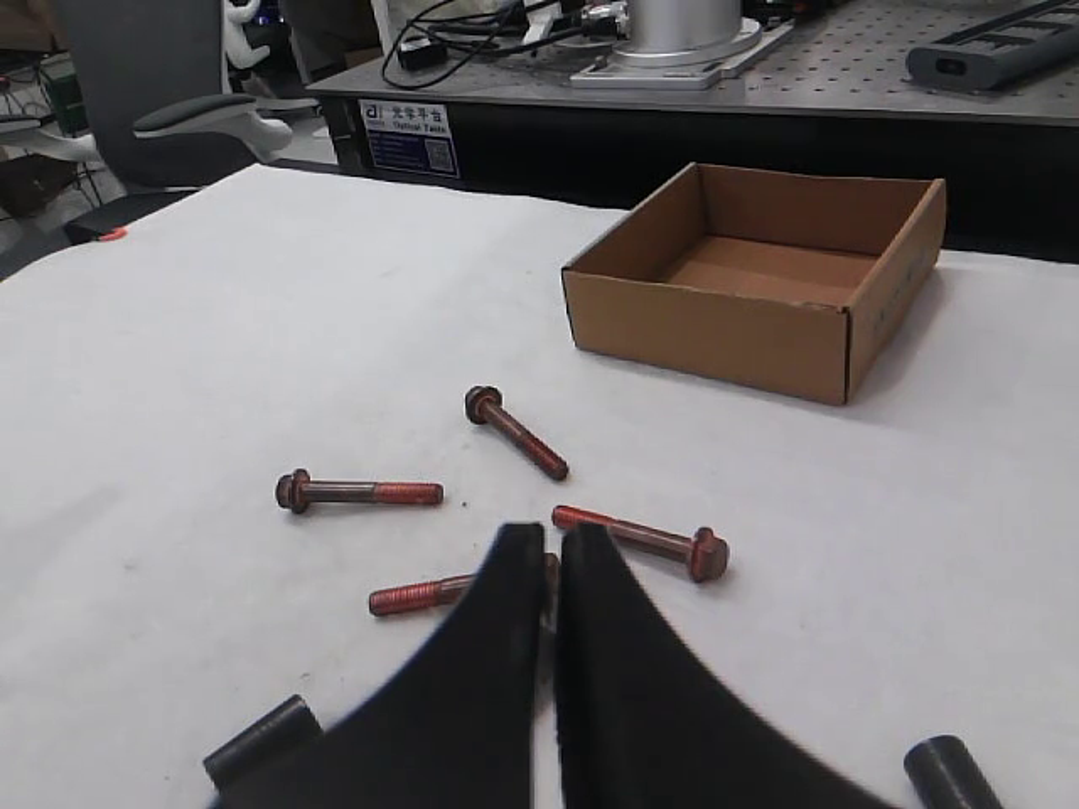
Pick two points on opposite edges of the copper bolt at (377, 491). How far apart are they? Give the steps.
Real span ≈ 7.5 cm
Endpoints: (275, 491), (442, 491)
Span in the image = 442 - 275 = 167 px
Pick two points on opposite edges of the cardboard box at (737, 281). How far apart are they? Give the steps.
Real span ≈ 18.2 cm
Endpoints: (563, 270), (917, 294)
Span in the image = √((917 - 563)² + (294 - 270)²) = 355 px
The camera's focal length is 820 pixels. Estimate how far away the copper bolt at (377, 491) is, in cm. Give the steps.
Depth = focal length · real span / span in the image = 820 · 7.5 / 167 = 36.8 cm
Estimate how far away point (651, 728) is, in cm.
6.9
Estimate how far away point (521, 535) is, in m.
0.112
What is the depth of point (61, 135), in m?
1.793
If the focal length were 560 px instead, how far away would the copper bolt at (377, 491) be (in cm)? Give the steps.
Depth = focal length · real span / span in the image = 560 · 7.5 / 167 = 25.1 cm
